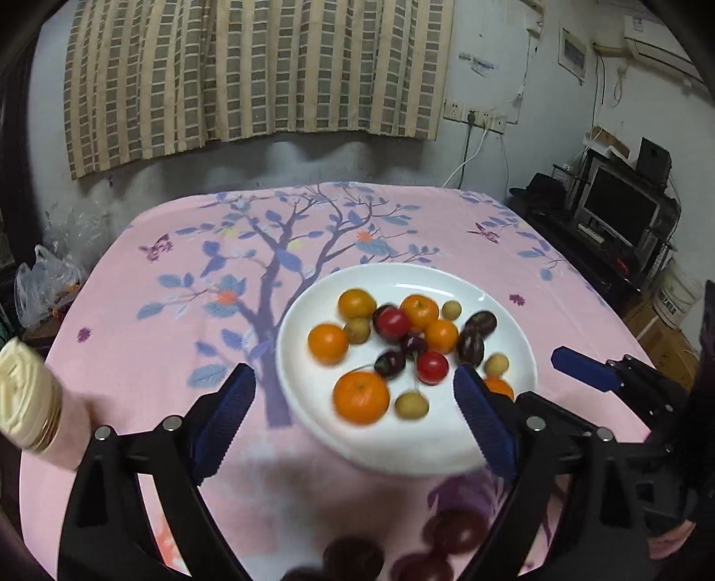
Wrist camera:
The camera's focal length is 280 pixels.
farthest of the white oval plate at (402, 273) and the TV shelf at (549, 223) - the TV shelf
distance between the TV shelf at (549, 223) and the white oval plate at (402, 273) - 41 in
viewer distance to the spot at pixel (533, 144) - 39 in
estimated depth of the spot at pixel (399, 182) - 41 in
the spot at pixel (140, 204) z-depth - 32 in
